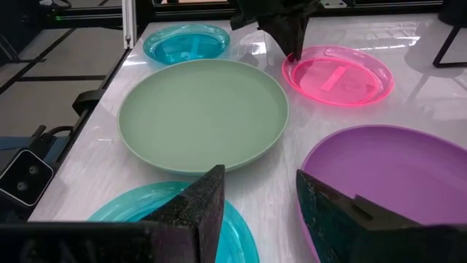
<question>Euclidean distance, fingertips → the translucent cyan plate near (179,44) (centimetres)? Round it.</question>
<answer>About 40 centimetres.</answer>
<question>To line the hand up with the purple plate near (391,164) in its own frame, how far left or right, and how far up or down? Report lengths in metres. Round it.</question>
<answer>Right: 0.15 metres, down: 0.06 metres.</answer>
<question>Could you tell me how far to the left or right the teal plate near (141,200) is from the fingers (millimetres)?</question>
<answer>Left: 96 millimetres.</answer>
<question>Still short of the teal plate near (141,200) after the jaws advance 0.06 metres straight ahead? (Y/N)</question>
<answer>Y.</answer>
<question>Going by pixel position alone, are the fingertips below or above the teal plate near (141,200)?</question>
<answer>Above.</answer>
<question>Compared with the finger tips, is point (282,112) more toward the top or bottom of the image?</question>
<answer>Top.</answer>
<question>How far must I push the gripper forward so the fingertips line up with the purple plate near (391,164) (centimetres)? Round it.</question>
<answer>About 12 centimetres.</answer>
